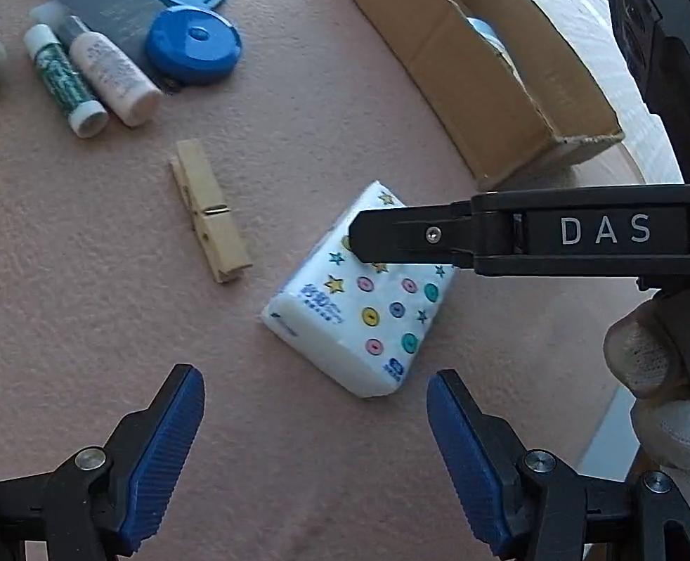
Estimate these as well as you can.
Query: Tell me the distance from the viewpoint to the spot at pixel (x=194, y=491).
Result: 12.9 centimeters.
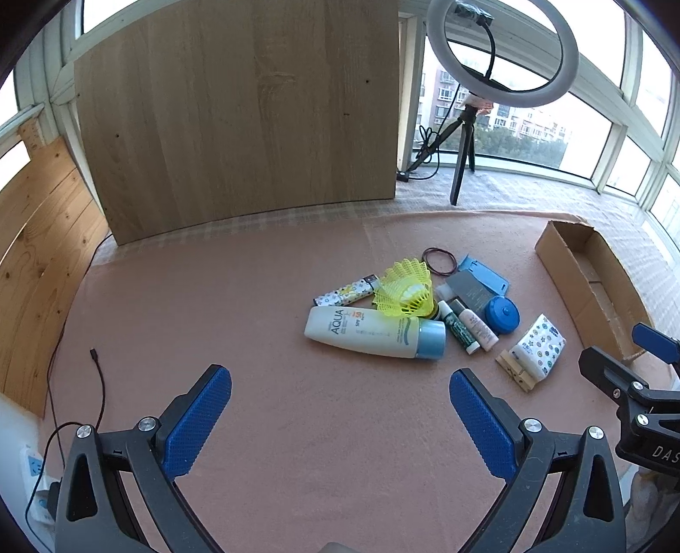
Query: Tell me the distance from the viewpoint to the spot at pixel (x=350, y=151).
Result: 38.3 centimeters.
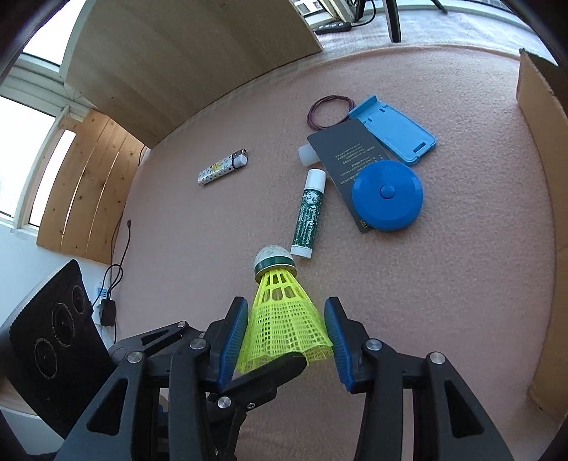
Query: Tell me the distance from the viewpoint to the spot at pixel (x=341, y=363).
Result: 7.4 centimeters.
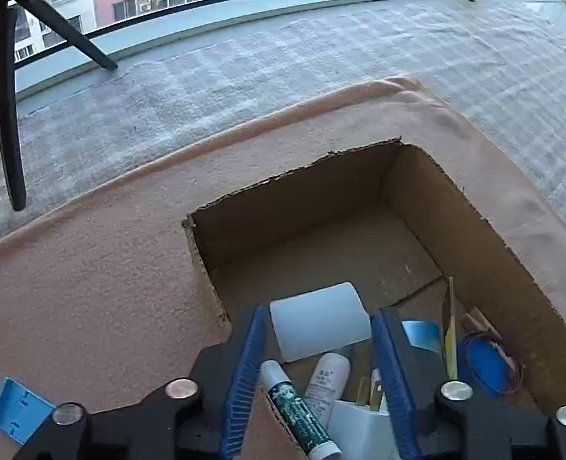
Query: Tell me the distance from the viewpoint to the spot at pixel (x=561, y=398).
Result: 19.6 centimeters.
